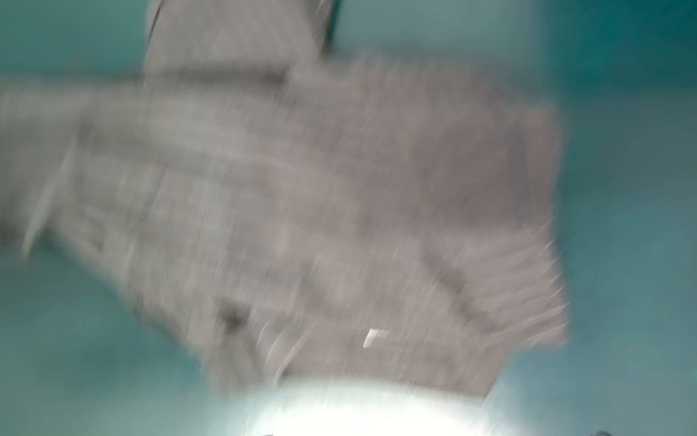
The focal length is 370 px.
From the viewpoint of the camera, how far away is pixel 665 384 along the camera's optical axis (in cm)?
21.2

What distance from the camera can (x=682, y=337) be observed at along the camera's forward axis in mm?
212

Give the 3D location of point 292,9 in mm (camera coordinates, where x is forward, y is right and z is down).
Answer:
(316, -38, -151)

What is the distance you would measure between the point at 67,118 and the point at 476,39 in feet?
1.10

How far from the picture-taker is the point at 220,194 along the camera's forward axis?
12.25 inches

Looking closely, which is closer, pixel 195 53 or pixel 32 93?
pixel 195 53

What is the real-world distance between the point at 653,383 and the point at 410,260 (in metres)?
0.19

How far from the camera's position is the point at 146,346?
32.2cm

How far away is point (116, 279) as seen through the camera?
331 millimetres

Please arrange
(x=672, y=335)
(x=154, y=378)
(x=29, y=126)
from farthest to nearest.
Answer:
(x=29, y=126)
(x=154, y=378)
(x=672, y=335)

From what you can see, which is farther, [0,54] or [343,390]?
[0,54]

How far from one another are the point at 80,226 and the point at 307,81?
8.32 inches

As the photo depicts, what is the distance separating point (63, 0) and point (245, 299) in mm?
286

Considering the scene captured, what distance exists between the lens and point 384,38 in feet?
0.96

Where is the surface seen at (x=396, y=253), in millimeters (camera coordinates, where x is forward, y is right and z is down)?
(268, 37, 24)

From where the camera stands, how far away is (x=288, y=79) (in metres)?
0.31

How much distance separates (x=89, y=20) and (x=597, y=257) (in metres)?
0.44

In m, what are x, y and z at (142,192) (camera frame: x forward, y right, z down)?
(0.331, -0.155, -0.017)

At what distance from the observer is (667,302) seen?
217 millimetres

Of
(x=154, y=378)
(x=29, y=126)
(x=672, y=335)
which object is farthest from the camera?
(x=29, y=126)

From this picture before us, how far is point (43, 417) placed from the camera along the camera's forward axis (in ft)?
1.12

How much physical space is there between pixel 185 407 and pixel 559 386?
0.928 ft
